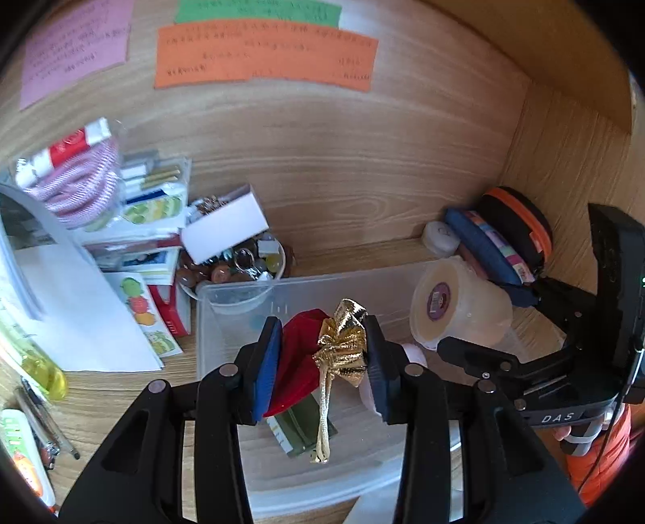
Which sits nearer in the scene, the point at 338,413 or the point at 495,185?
the point at 338,413

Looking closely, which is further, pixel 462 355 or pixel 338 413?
pixel 338 413

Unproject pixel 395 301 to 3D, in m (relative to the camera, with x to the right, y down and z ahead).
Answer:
(0.078, 0.043, 0.256)

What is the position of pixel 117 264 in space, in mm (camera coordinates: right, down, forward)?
(-136, 2, 123)

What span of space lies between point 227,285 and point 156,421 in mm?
136

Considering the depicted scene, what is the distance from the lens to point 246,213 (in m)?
0.19

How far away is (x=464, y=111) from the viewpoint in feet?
0.84

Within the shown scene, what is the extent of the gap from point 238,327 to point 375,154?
23.9 centimetres

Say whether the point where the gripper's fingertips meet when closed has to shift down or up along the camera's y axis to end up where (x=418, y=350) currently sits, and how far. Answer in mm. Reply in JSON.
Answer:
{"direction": "down", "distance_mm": 33}

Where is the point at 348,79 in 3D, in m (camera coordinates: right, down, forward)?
(0.026, -0.178, 0.196)

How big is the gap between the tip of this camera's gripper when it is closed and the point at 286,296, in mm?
82

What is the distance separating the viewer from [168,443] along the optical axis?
4.7 cm

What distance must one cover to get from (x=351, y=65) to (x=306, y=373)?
0.838ft

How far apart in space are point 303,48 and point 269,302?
0.764 ft

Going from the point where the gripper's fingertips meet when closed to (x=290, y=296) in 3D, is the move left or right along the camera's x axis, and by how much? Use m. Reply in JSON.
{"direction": "left", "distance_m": 0.027}

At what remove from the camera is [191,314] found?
23.0 cm

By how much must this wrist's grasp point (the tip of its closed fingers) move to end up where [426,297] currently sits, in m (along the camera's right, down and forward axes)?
(0.077, -0.008, 0.041)

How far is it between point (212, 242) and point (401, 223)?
0.28 m

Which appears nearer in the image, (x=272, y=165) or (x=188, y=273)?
(x=188, y=273)

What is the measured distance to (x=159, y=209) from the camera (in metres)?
0.14

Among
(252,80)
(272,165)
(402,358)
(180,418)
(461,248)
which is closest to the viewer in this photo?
(180,418)

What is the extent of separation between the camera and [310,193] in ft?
0.90

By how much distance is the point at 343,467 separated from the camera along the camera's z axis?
0.15 m

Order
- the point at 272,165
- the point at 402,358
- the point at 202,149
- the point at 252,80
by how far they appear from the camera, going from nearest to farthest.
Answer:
the point at 402,358 → the point at 252,80 → the point at 202,149 → the point at 272,165

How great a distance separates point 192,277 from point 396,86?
0.28 metres

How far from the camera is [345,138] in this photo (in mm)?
243

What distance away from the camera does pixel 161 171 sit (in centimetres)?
15.9
